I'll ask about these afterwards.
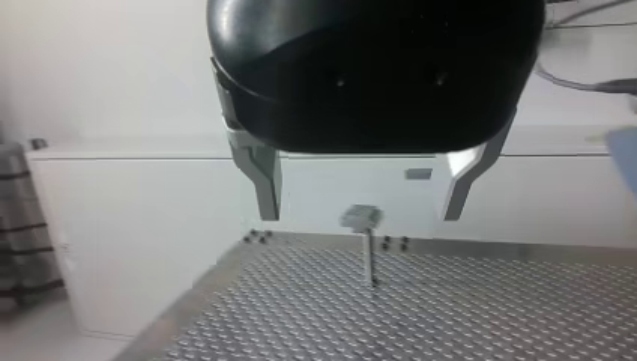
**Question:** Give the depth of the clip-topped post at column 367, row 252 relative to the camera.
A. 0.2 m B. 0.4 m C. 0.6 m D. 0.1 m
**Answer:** C

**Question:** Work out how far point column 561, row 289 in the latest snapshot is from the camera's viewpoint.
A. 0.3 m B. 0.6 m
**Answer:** B

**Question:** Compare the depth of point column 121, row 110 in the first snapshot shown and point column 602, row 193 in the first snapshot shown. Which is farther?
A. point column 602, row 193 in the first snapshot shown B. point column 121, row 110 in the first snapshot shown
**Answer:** B

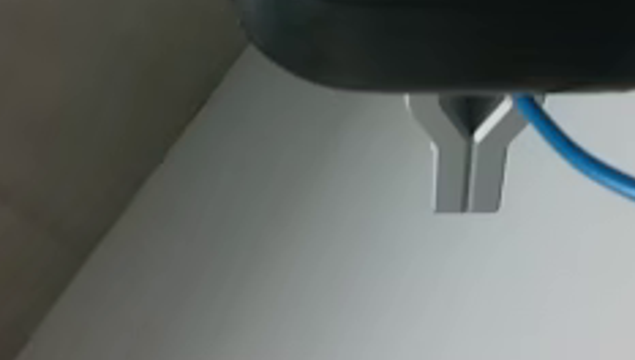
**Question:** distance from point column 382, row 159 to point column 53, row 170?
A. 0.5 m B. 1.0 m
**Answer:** B

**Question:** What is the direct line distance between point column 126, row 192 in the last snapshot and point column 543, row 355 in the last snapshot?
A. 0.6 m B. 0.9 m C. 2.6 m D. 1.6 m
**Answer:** D

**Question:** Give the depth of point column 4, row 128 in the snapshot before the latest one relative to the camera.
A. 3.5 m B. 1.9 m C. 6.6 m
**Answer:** B

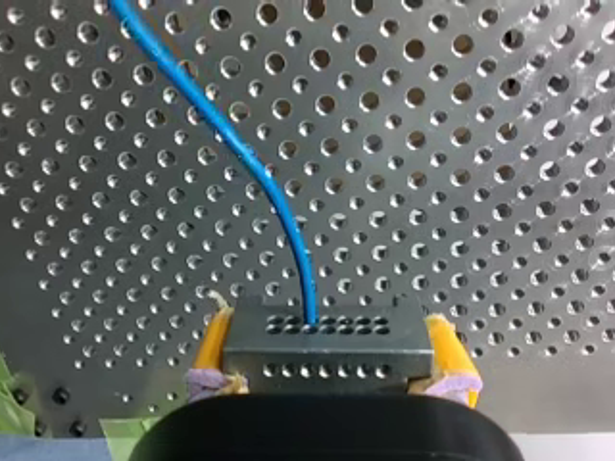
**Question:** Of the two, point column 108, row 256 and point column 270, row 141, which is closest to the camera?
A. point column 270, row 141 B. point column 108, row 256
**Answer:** A

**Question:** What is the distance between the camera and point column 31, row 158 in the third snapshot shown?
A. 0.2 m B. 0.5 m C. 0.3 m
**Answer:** C

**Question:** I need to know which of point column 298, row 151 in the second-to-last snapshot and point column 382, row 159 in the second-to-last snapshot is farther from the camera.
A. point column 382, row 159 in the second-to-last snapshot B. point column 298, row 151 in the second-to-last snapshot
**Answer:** B

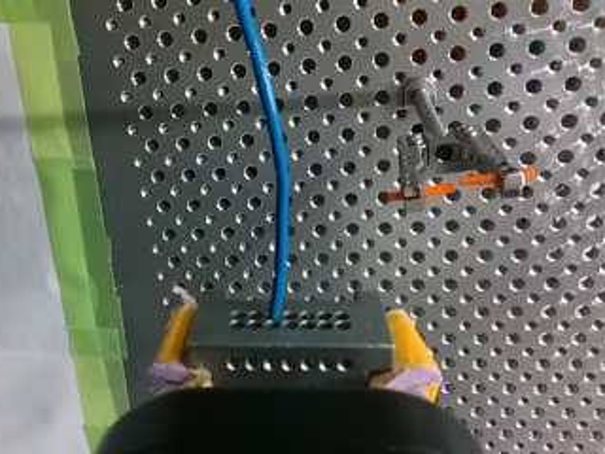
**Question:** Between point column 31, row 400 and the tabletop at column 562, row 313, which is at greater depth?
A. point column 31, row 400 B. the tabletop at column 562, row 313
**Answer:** A

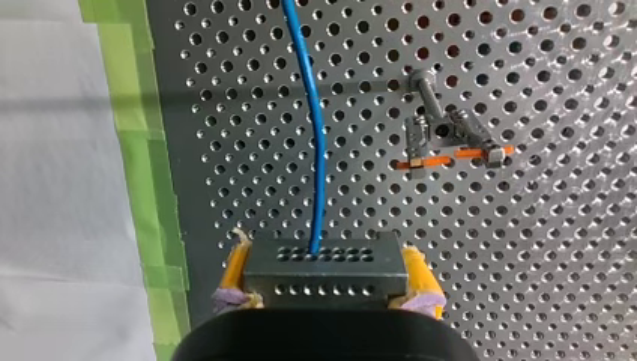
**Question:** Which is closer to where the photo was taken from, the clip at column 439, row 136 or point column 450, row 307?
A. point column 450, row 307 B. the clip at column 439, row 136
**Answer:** B

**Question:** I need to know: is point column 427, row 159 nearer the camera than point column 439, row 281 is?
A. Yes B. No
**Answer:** A

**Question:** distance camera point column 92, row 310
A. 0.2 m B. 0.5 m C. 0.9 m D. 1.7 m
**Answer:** B

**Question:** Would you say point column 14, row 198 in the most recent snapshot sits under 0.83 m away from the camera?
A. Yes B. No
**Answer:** A

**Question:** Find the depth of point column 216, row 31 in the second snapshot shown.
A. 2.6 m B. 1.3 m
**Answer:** A

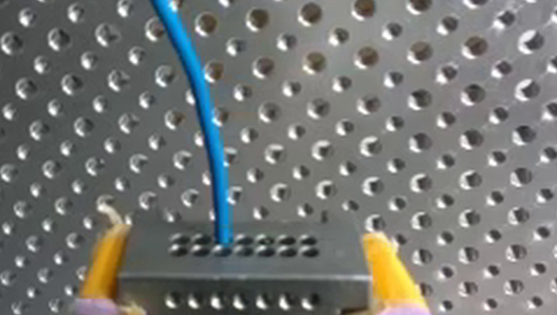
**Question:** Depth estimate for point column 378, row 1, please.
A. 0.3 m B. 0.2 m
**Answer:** A

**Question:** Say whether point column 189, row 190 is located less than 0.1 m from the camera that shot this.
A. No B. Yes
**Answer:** A

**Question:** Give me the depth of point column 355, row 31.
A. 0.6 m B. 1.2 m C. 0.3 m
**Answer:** C

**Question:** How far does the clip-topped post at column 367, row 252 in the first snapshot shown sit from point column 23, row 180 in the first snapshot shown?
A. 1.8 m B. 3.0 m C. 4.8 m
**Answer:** A

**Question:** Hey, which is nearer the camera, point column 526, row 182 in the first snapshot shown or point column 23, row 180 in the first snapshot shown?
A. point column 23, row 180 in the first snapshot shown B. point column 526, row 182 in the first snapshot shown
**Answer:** B

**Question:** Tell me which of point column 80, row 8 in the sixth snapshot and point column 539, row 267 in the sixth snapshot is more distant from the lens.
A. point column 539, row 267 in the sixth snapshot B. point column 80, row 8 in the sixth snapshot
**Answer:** A

